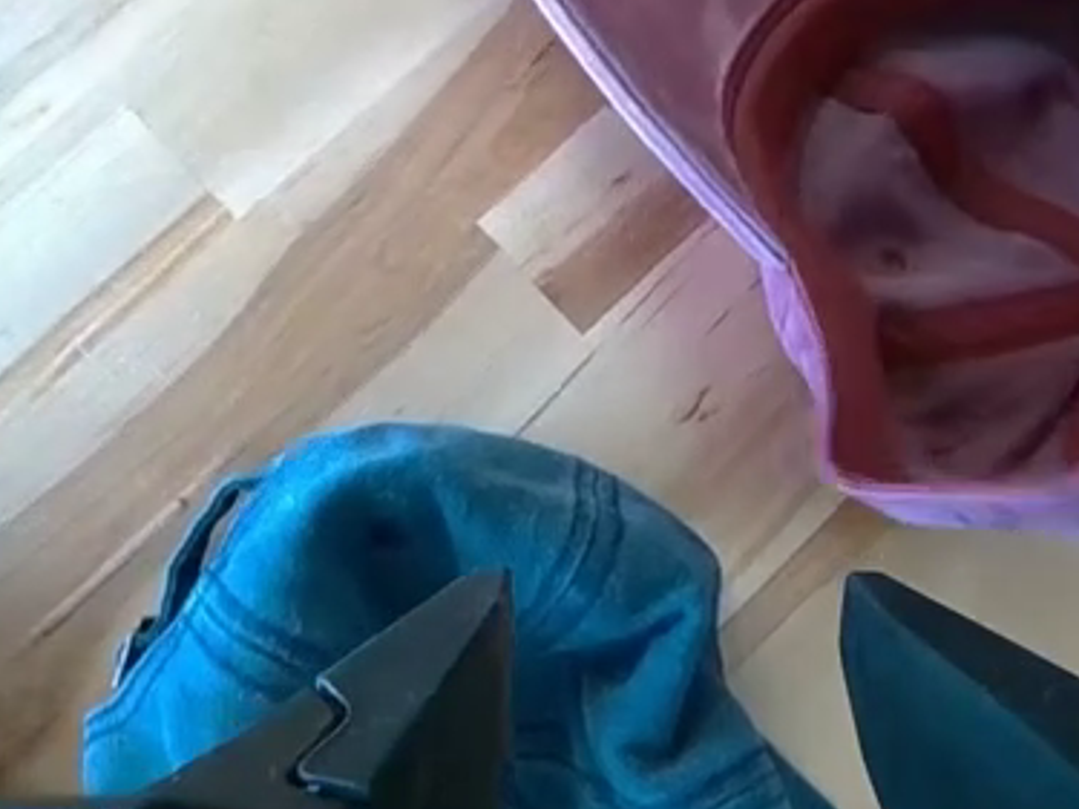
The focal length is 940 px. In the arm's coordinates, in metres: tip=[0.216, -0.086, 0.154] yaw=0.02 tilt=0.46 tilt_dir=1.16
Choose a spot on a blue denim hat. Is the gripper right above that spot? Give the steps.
Blue denim hat: at (622, 637)
Where the gripper would land: (572, 574)
Gap right in the image ≈ 0.013 m
Gap up in the image ≈ -0.014 m
Image right, in the arm's axes = (cos(yaw), sin(yaw)) = (cos(0.02), sin(0.02)) = (1.000, 0.020)
Image up, in the arm's axes = (-sin(yaw), cos(yaw)) = (-0.020, 1.000)
Move = gap right * image right + gap up * image up = 0.013 * (1.000, 0.020) + (-0.014) * (-0.020, 1.000) = (0.013, -0.014) m
Target = tip + move = (0.216, -0.086) + (0.013, -0.014) = (0.229, -0.100) m
Distance to move = sqrt(0.013^2 + (-0.014)^2) = 0.019 m
Lined up (within 0.02 m)? 0.019 < 0.02, so yes
